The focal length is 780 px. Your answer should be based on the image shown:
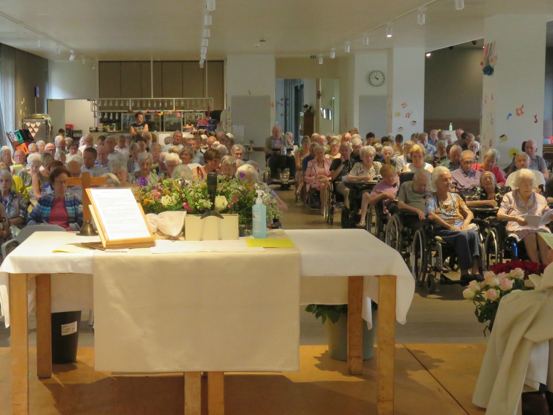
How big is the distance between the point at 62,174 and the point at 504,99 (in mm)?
8238

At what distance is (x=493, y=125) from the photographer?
12.5 meters

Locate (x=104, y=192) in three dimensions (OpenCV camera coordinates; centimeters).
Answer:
(-83, -7, 372)

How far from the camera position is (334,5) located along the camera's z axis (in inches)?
431

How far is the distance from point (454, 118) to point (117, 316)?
2222 centimetres

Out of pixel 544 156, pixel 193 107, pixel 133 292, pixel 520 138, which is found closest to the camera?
pixel 133 292

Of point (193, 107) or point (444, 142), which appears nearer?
point (444, 142)

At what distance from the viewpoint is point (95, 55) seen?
18.7 m

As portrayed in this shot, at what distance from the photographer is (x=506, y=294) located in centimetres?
394

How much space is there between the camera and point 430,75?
80.0 feet

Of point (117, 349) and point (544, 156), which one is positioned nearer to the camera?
point (117, 349)

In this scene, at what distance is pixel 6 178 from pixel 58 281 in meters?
3.22

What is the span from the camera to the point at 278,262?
3364mm

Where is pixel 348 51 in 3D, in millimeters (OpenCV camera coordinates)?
(1659, -3626, 18540)

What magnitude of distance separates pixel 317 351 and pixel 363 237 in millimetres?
943

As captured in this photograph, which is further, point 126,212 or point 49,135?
point 49,135

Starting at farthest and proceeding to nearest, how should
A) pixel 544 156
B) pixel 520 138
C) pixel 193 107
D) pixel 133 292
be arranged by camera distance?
pixel 193 107 → pixel 544 156 → pixel 520 138 → pixel 133 292

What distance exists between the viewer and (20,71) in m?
17.5

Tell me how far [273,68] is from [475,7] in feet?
29.5

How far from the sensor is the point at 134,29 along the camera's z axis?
13.4 meters

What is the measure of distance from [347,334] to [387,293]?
2.80ft

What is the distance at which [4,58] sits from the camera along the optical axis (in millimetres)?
16128

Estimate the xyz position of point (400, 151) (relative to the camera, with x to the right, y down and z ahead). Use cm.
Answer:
(212, -96, 1373)
